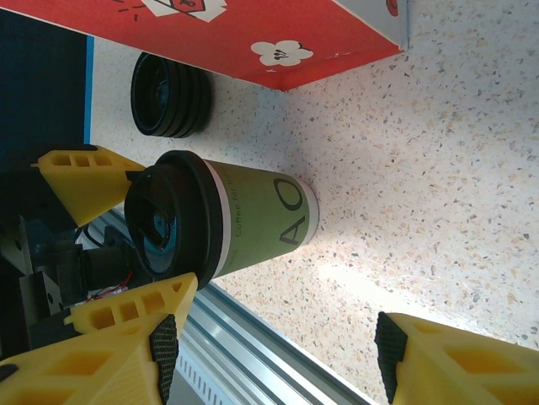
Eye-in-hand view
If they were exactly equal in size, which would fill less of the frame: the metal rail at (253, 337) or the takeout coffee at (253, 215)?
Answer: The metal rail.
If the metal rail at (253, 337) were put where the takeout coffee at (253, 215) is and the takeout coffee at (253, 215) where the metal rail at (253, 337) is, would the takeout coffee at (253, 215) be moving away from the camera?
Answer: Yes.
